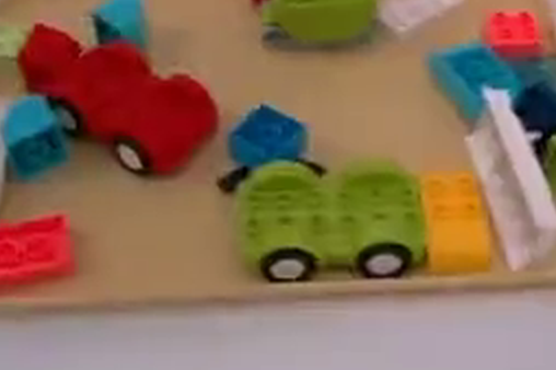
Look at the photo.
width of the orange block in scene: 34 mm.
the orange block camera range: 442 mm.
